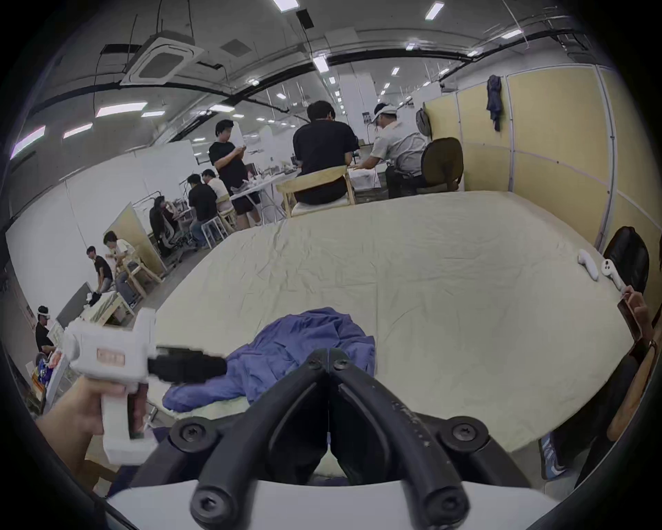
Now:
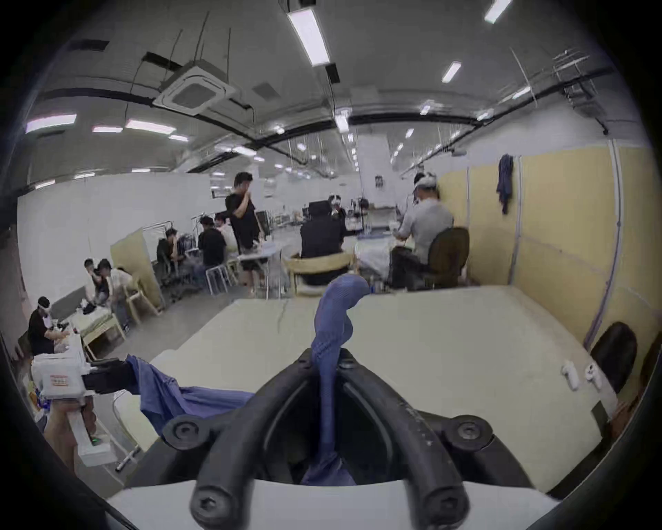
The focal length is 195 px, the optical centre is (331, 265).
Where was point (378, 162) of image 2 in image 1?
[364, 100]
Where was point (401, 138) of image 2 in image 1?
[387, 77]
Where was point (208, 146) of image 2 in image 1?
[183, 113]
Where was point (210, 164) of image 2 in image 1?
[189, 129]
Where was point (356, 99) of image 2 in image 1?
[333, 42]
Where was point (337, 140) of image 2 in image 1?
[318, 84]
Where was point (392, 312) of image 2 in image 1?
[389, 211]
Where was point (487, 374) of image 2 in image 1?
[500, 254]
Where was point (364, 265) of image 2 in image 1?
[359, 189]
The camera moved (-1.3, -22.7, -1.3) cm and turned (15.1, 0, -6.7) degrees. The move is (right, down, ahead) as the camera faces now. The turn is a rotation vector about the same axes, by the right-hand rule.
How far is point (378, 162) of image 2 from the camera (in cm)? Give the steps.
Match in image 1: (364, 100)
Lens distortion: too large to triangulate
Estimated depth ≈ 589.3 cm
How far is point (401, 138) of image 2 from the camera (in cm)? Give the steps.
Match in image 1: (387, 77)
Lens distortion: too large to triangulate
Estimated depth ≈ 613.7 cm
